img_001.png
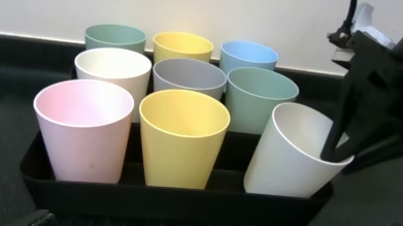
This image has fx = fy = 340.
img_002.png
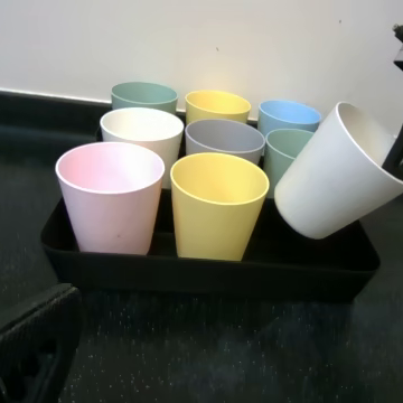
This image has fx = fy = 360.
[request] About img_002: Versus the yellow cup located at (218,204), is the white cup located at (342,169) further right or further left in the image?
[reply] Right.
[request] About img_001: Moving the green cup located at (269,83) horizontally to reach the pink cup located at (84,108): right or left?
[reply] Left.
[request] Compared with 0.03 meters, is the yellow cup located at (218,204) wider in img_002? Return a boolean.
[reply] True
